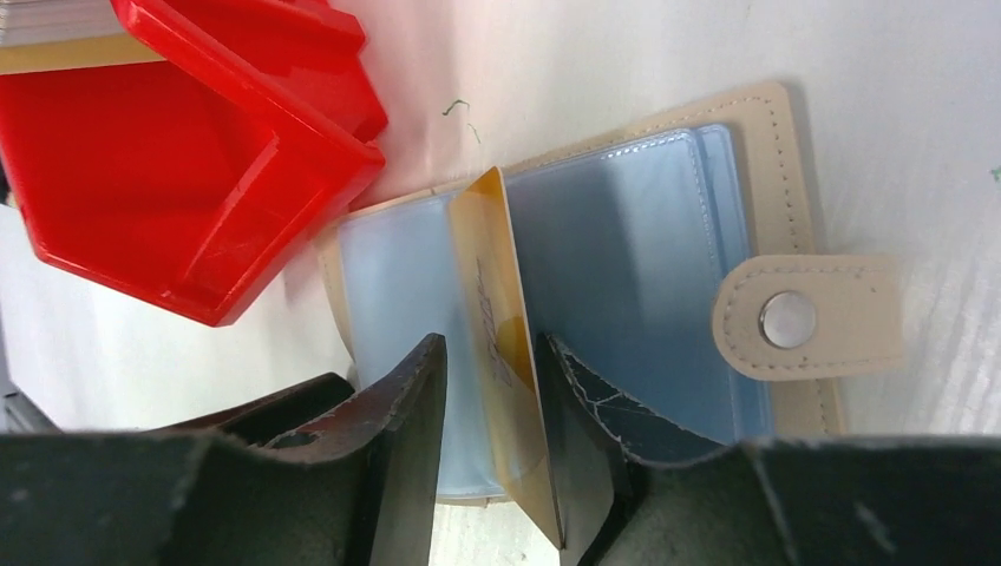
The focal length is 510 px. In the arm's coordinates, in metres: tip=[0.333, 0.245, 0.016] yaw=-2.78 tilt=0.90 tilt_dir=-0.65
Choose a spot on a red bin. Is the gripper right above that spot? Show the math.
Red bin: pixel (185, 159)
Where the gripper would land: (496, 340)
Error right in the image ≈ -0.162 m
Error up in the image ≈ 0.059 m
Image right, in the arm's axes = (cos(yaw), sin(yaw)) = (cos(-2.78), sin(-2.78)) = (-0.935, -0.354)
Image up, in the arm's axes = (-sin(yaw), cos(yaw)) = (0.354, -0.935)
Move = error right × image right + error up × image up = -0.162 × (-0.935, -0.354) + 0.059 × (0.354, -0.935) = (0.172, 0.002) m
New position = tip + move = (0.333, 0.245) + (0.172, 0.002) = (0.505, 0.247) m
Distance to move = √(0.172² + 0.002²) = 0.172 m
Lined up (within 0.02 m)? 0.172 ≥ 0.02, so no
